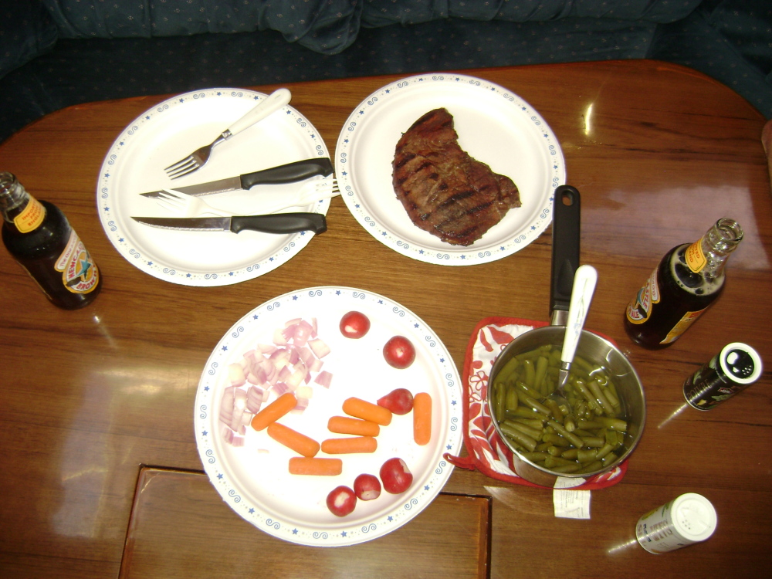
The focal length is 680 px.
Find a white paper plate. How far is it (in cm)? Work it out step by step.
Pixel: (352, 377)
Edges: (236, 512), (431, 329)
Apparent size = sqrt((431 - 236)**2 + (512 - 329)**2) = 267 px
True size ~ 26.6 cm
Distance from the camera = focal length * true size / apparent size = 680 * 26.6 / 267 = 67.7 cm
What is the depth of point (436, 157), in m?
0.772
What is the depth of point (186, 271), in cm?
72.3
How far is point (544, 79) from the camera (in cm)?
84.5
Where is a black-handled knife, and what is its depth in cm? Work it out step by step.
Pixel: (244, 222)
Edges: (131, 218), (326, 222)
Apparent size = sqrt((326 - 131)**2 + (222 - 218)**2) = 195 px
True size ~ 21.0 cm
Distance from the camera = focal length * true size / apparent size = 680 * 21.0 / 195 = 73.2 cm
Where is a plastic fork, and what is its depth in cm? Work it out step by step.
Pixel: (207, 210)
Edges: (160, 205), (340, 193)
Apparent size = sqrt((340 - 160)**2 + (205 - 193)**2) = 180 px
True size ~ 19.9 cm
Distance from the camera = focal length * true size / apparent size = 680 * 19.9 / 180 = 75.2 cm
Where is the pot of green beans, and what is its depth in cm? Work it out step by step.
Pixel: (587, 391)
Edges: (561, 185), (568, 477)
Apparent size = sqrt((568 - 561)**2 + (477 - 185)**2) = 292 px
True size ~ 27.2 cm
Distance from the camera = focal length * true size / apparent size = 680 * 27.2 / 292 = 63.3 cm
